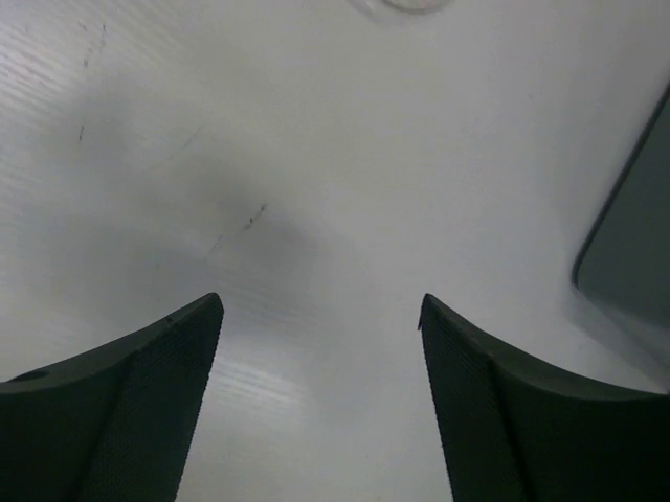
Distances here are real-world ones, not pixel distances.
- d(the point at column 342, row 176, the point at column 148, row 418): 18.8 cm
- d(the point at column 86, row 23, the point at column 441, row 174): 22.1 cm
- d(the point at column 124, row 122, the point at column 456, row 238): 23.7 cm
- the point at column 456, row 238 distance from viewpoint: 31.8 cm
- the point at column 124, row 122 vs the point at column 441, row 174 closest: the point at column 124, row 122
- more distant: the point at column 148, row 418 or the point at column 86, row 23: the point at column 86, row 23
